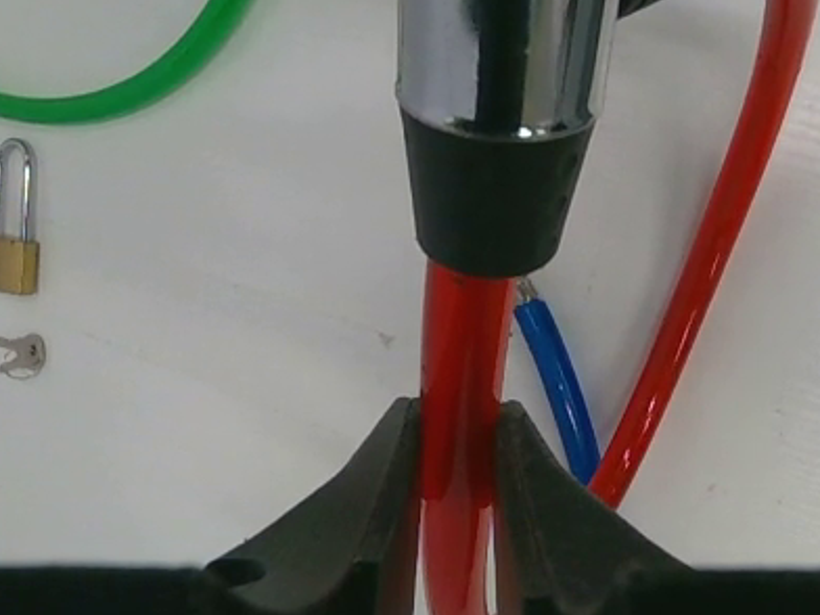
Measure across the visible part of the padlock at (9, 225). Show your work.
Physical span ~ 7.3 cm
Edge pixels: (9, 141), (9, 293)
Span in the image = 293 - 141 = 152 px
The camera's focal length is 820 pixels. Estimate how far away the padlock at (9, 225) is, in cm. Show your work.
Depth = focal length * physical span / span in the image = 820 * 7.3 / 152 = 39.4 cm
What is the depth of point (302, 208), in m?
0.331
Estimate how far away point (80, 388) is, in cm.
38.9
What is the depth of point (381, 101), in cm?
31.2
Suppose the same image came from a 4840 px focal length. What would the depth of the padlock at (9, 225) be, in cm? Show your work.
Depth = focal length * physical span / span in the image = 4840 * 7.3 / 152 = 232.4 cm
